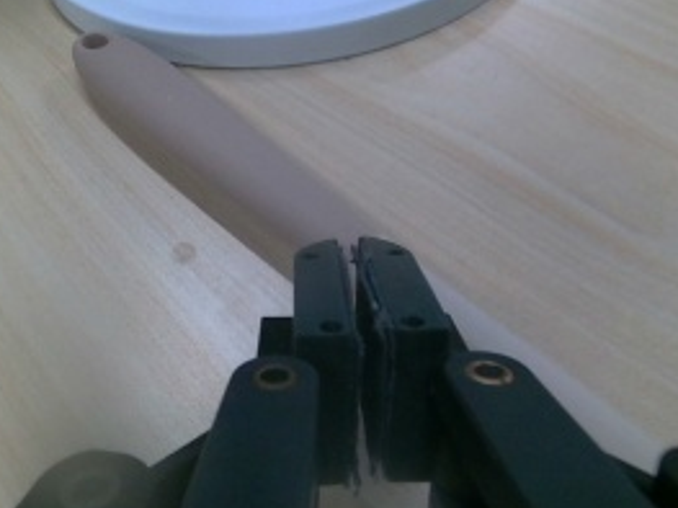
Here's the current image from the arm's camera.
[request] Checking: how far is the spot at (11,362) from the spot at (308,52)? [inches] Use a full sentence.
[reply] Going straight from the spot at (11,362) to the spot at (308,52) covers 4.8 inches.
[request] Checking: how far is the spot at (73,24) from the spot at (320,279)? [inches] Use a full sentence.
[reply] Going straight from the spot at (73,24) to the spot at (320,279) covers 6.7 inches.
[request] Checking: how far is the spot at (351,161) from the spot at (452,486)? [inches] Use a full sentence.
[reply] Going straight from the spot at (351,161) to the spot at (452,486) covers 4.0 inches.
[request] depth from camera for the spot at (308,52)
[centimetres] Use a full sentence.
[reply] From where the picture was taken, the spot at (308,52) is about 17.5 centimetres away.
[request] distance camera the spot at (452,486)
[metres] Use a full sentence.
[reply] The depth of the spot at (452,486) is 0.071 metres.
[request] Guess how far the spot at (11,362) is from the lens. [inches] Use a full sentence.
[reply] Looking through the camera, the spot at (11,362) is about 4.9 inches away.
